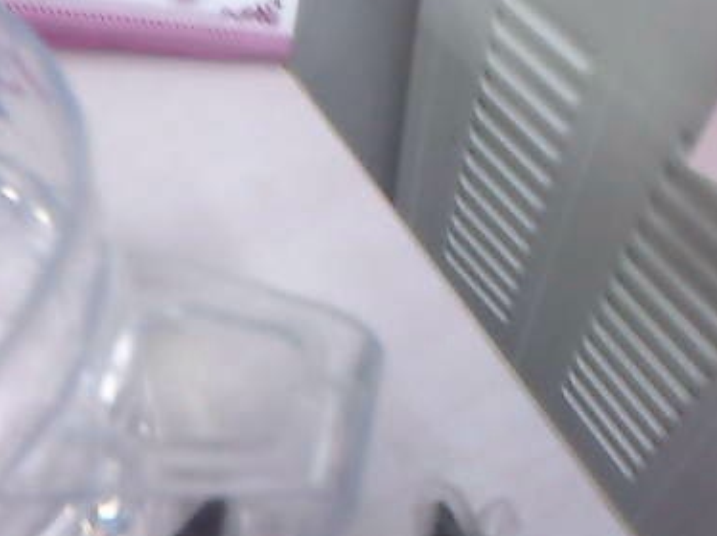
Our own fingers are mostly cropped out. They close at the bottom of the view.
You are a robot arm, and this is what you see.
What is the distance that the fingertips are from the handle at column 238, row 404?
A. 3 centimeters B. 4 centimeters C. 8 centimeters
C. 8 centimeters
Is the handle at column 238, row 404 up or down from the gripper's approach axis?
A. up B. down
B. down
